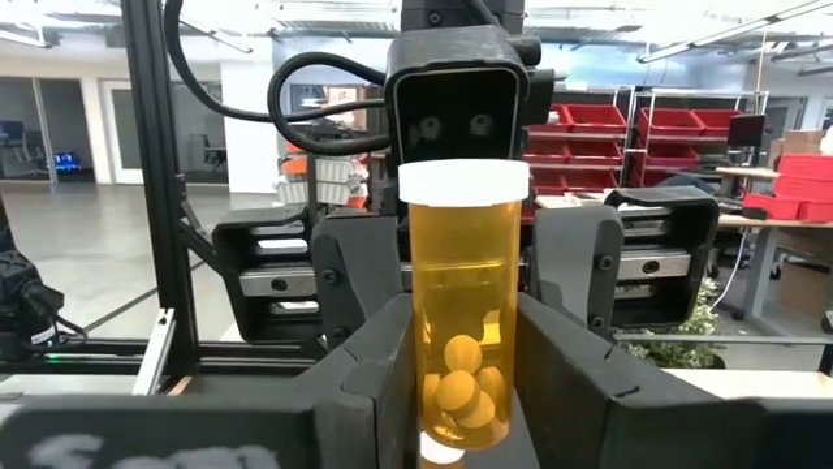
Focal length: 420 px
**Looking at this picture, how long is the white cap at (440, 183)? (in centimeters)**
2.6 centimeters

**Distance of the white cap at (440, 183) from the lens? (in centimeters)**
8.1 centimeters

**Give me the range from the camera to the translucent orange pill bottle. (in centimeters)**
8.0 centimeters

